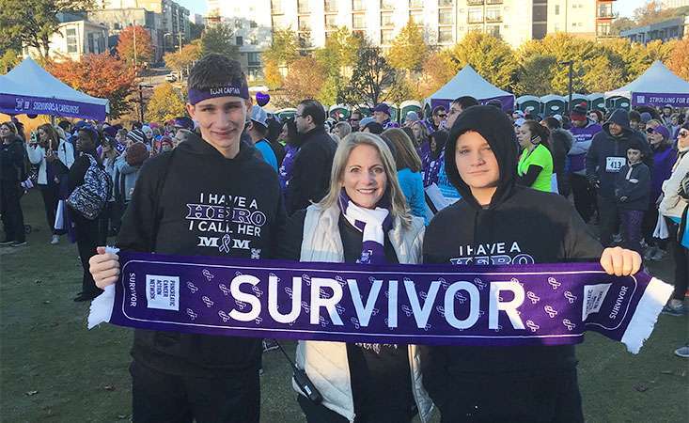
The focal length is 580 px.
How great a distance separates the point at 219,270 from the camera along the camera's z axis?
278 centimetres

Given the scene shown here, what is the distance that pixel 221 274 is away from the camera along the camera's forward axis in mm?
2793

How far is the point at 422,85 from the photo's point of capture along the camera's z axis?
6825 cm

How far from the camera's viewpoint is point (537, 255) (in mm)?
2602

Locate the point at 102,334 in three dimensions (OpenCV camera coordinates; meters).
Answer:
(-2.60, 1.32, 6.21)

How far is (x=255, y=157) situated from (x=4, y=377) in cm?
384

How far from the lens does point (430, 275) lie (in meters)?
2.68

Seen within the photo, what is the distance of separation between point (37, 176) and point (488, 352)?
13.0 metres

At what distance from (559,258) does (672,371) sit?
3.25 meters

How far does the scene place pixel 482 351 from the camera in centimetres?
260

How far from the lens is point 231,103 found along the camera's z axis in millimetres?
2838

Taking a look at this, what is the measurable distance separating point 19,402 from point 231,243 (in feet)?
10.4

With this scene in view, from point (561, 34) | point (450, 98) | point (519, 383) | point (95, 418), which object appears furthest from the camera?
point (561, 34)

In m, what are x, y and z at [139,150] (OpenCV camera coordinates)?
(-2.72, -0.81, 7.66)

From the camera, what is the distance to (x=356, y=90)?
53938 mm

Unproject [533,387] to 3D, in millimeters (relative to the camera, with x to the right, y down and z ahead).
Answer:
(809, 755, 2471)

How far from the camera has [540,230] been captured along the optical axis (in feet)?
8.43

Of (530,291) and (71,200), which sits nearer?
(530,291)

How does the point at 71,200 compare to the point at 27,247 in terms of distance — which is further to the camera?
the point at 27,247

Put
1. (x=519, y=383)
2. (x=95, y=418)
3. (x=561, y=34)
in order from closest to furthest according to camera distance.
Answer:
(x=519, y=383)
(x=95, y=418)
(x=561, y=34)

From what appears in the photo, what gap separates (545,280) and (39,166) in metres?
11.6

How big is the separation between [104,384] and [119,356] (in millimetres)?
637

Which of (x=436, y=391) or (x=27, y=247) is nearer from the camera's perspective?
(x=436, y=391)
